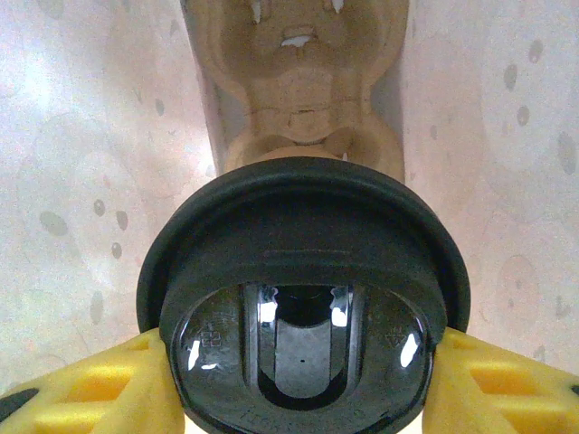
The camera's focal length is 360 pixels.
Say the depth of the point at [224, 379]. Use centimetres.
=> Roughly 8.1 centimetres.
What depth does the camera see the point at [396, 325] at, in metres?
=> Roughly 0.076 metres.
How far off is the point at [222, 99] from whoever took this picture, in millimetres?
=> Roughly 196 millimetres.
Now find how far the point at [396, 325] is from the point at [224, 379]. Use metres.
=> Roughly 0.041 metres.
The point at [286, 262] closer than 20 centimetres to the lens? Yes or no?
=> Yes.
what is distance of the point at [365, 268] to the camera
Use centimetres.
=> Roughly 6.7 centimetres.
